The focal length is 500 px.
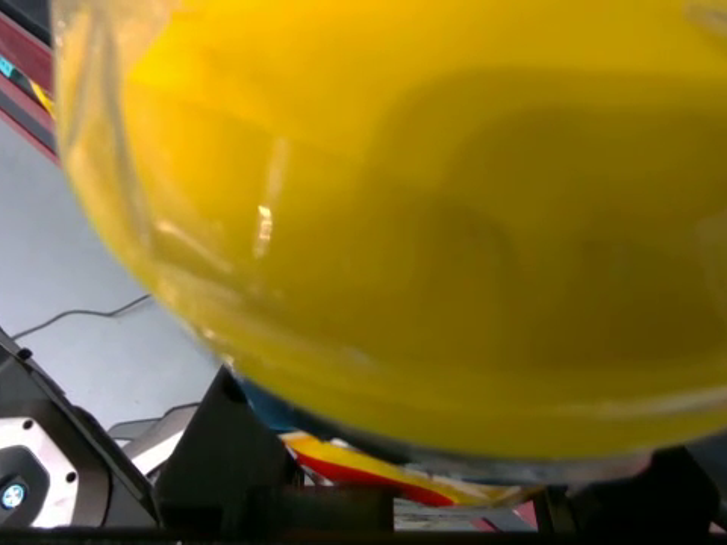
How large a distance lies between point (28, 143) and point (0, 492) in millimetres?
1465

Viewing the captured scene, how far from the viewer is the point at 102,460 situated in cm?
39.5

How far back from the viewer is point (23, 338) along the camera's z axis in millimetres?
1320

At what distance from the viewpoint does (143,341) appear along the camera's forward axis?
127.0 centimetres

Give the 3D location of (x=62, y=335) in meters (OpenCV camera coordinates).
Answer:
(-0.789, 0.165, 1.310)

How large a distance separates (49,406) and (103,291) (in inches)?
39.71

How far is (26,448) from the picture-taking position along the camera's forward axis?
388mm

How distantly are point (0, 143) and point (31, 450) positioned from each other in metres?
1.522

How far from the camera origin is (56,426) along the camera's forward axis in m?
0.402

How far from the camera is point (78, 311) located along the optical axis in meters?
1.321

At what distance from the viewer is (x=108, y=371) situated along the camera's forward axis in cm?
126.1

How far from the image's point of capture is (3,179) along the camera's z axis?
4.857 feet

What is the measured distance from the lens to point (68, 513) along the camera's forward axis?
364mm

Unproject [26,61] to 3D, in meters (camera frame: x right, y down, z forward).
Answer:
(-0.257, -0.161, 0.380)

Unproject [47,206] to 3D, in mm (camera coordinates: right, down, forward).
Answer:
(-904, -189, 1428)
